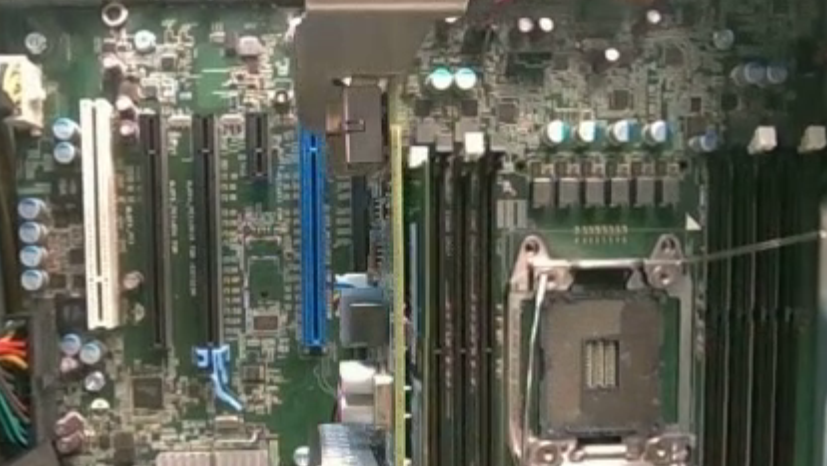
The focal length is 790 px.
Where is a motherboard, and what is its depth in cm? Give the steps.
Position in the image: (600, 141)
Edges: (54, 309), (808, 309)
Apparent size = 808 − 54 = 754 px
Physical size ≈ 30.4 cm
Depth = focal length × physical size / apparent size = 790 × 30.4 / 754 = 31.9 cm
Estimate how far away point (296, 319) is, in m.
0.314
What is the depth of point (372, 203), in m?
0.310
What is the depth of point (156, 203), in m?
0.306
